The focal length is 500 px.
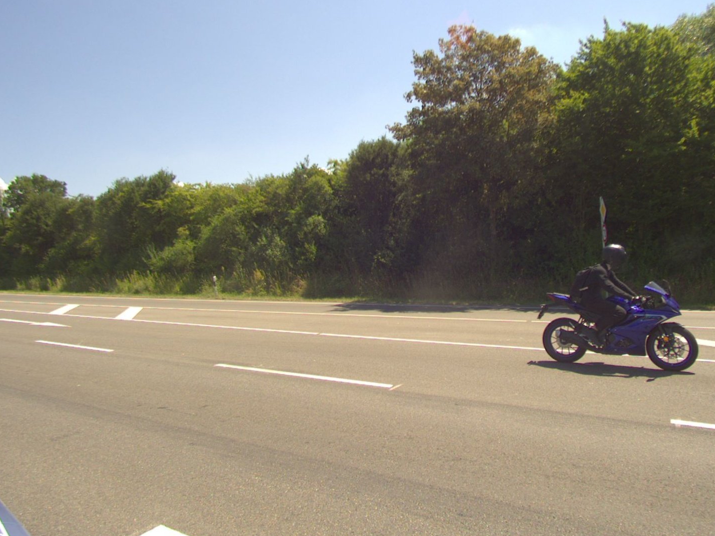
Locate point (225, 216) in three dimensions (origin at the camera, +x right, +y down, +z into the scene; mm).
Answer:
(-9360, -3607, 36011)

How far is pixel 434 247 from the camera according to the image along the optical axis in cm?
2067

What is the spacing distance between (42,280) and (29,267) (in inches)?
90.2

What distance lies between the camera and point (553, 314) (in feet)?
22.7

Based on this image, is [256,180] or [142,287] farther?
[256,180]

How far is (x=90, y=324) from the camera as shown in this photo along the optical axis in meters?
14.8

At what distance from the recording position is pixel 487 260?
67.3 ft

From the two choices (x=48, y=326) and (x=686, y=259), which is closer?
(x=48, y=326)

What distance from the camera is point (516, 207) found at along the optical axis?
61.5 ft

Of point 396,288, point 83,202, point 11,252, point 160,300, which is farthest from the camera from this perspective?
point 11,252

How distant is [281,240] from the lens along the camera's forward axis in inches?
1084

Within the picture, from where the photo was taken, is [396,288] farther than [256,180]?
No

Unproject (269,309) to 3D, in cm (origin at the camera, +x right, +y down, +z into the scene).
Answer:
(-320, 150, 1852)

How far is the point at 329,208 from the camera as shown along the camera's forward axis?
87.4 feet

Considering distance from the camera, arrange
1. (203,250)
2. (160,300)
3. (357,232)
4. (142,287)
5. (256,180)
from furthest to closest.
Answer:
(256,180), (142,287), (203,250), (160,300), (357,232)

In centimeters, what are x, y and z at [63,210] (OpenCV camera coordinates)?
(-2440, -470, 4263)

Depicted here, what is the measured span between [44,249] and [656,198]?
47.3m

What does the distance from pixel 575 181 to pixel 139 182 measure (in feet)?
102

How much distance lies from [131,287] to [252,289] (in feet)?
35.1

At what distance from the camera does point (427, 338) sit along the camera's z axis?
9.91m

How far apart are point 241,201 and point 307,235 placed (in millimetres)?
6014

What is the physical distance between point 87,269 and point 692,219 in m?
41.2

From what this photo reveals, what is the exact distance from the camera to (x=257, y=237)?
29494mm
